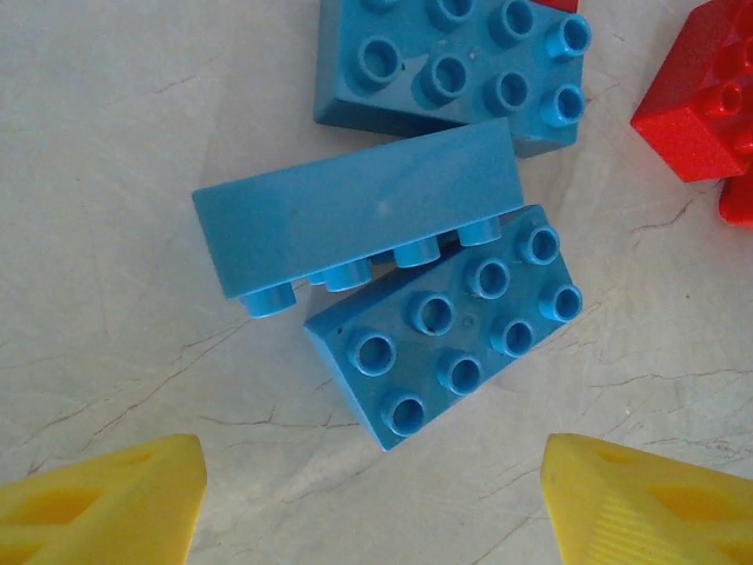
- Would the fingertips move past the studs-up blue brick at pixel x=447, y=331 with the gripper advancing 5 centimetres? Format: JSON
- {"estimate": true}
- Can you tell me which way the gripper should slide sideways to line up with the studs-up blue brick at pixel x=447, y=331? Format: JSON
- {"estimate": "right"}
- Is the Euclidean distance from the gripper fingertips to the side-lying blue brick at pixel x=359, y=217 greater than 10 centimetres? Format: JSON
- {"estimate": false}
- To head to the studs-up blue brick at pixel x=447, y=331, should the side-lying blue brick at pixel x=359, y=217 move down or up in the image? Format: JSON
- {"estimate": "down"}
